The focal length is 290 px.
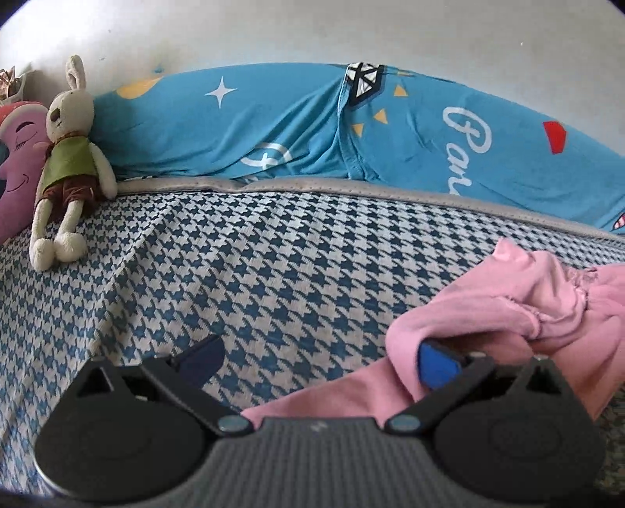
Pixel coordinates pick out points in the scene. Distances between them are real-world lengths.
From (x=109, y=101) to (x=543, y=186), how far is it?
762 mm

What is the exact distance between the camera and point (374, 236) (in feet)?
1.021

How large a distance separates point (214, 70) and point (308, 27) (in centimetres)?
16.3

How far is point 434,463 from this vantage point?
0.045 metres

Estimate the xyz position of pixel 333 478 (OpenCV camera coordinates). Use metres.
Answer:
(0.003, 0.038, 0.044)

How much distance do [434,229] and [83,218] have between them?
19.49 inches

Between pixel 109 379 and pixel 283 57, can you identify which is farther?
pixel 283 57

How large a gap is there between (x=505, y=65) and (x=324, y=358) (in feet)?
1.754

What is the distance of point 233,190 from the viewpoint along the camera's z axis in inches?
15.33

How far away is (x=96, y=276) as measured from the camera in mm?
263

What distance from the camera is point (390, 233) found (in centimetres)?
31.6

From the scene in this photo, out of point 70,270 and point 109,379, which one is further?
point 70,270

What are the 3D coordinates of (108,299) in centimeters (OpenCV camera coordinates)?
(-19.9, 2.9, 22.9)

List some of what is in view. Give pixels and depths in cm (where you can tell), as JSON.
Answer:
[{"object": "plush rabbit", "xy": [66, 164]}, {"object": "pink cushion", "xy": [16, 156]}, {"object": "houndstooth bed cover", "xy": [254, 281], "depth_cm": 26.4}, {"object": "crumpled pink garment", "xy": [520, 309]}, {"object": "blue printed sheet", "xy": [313, 133], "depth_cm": 37.2}]

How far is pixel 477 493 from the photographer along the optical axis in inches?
1.35

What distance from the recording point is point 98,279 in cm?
26.0

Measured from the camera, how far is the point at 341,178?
394mm

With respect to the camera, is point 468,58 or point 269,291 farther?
point 468,58
